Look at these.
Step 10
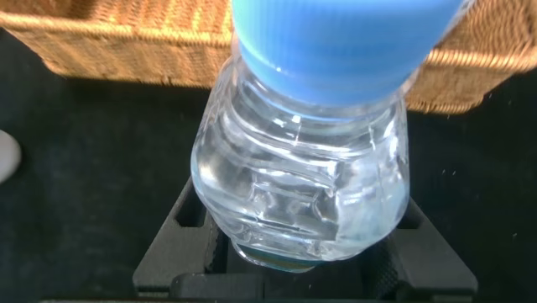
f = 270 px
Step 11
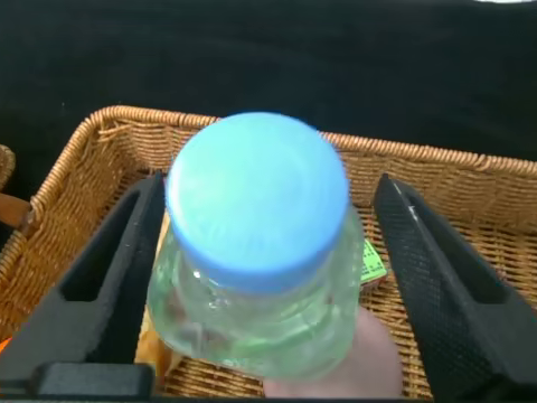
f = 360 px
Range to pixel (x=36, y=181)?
29.8 centimeters
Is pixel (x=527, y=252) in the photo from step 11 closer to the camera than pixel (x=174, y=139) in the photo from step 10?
nope
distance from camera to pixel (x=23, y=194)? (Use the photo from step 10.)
22.1 centimeters
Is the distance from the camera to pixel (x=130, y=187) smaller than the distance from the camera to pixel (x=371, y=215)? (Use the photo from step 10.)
nope
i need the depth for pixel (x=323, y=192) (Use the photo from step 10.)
7.0 centimeters
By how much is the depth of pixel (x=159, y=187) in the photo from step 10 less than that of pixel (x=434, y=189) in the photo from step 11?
4.2 centimeters
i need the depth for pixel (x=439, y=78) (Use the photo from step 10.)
18.6 centimeters
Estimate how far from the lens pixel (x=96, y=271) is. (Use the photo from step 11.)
8.7 centimeters
